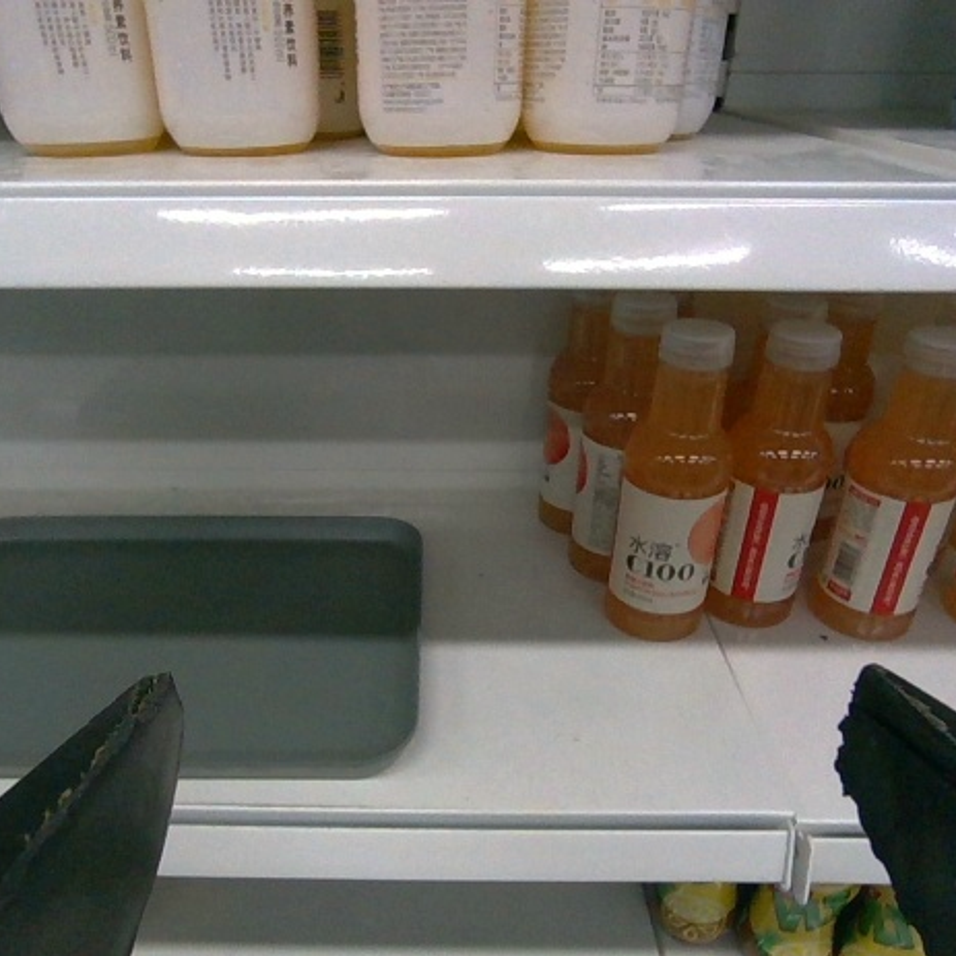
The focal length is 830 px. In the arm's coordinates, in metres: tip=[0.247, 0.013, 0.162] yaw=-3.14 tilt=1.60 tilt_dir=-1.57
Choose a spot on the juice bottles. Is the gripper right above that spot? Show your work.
Juice bottles: pixel (740, 508)
Where the gripper would land: below the image
Gap right in the image ~ 0.175 m
Gap up in the image ~ 0.364 m
Image right, in the arm's axes = (cos(yaw), sin(yaw)) = (cos(-3.14), sin(-3.14)) = (-1.000, -0.002)
Image up, in the arm's axes = (-sin(yaw), cos(yaw)) = (0.002, -1.000)
Move = gap right * image right + gap up * image up = 0.175 * (-1.000, -0.002) + 0.364 * (0.002, -1.000) = (-0.174, -0.364) m
New position = tip + move = (0.247, 0.013) + (-0.174, -0.364) = (0.073, -0.351) m
Length of the move = sqrt((-0.174)**2 + (-0.364)**2) = 0.403 m
Lined up (within 0.02 m)? 0.403 >= 0.02, so no
